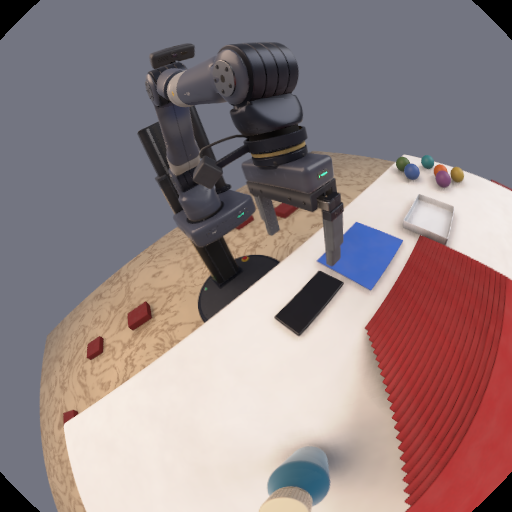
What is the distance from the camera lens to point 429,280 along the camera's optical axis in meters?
0.29

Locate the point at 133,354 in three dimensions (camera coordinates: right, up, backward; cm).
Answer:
(-98.0, -78.8, -127.2)

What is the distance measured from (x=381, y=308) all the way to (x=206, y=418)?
0.38 metres

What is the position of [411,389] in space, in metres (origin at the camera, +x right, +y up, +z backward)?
(0.199, -0.171, -0.162)

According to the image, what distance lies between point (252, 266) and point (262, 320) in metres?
0.87

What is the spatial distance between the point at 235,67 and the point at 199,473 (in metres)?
0.53

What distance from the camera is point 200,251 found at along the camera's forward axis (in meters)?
1.03

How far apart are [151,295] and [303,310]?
5.858 ft

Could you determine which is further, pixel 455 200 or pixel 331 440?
pixel 455 200

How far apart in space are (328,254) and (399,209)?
1.565 feet

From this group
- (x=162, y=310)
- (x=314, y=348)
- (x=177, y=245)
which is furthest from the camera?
(x=177, y=245)

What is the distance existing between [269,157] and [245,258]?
1142 millimetres

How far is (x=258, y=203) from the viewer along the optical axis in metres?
0.29

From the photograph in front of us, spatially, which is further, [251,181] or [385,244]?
[385,244]

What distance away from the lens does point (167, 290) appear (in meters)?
1.73

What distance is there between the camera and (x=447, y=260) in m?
0.29

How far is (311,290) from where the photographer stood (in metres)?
0.40

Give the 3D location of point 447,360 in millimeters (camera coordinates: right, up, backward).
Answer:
(256, -140, -155)

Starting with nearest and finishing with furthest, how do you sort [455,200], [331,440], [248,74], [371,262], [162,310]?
[248,74] < [331,440] < [371,262] < [455,200] < [162,310]

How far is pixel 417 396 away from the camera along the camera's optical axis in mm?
148

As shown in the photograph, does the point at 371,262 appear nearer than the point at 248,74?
No

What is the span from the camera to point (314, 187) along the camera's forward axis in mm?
179

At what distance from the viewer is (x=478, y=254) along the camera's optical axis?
0.954ft
